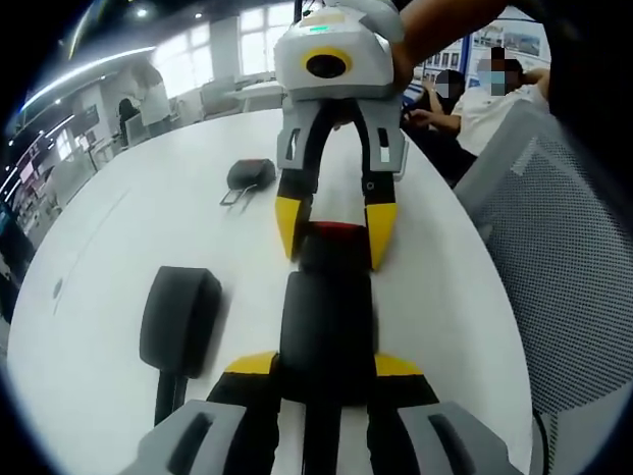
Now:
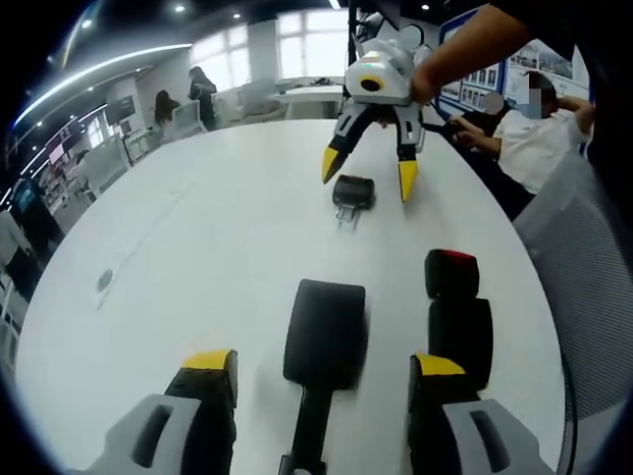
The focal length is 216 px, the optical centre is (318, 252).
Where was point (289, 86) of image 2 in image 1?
[250, 82]
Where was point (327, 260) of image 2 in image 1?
[208, 242]
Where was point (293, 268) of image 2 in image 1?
[177, 253]
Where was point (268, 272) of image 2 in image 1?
[158, 259]
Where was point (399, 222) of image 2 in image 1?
hidden
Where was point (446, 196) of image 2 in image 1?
hidden
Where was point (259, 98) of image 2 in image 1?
[219, 96]
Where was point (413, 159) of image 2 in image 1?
moved
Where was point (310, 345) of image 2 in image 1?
[156, 322]
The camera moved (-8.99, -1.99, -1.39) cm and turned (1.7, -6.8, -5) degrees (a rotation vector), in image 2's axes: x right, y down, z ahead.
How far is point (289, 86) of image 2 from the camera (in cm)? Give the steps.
In image 1: (250, 82)
Lens distortion: too large to triangulate
Depth ≈ 336.9 cm
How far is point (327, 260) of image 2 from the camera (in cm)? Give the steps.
In image 1: (208, 242)
Lens distortion: too large to triangulate
Depth ≈ 21.2 cm
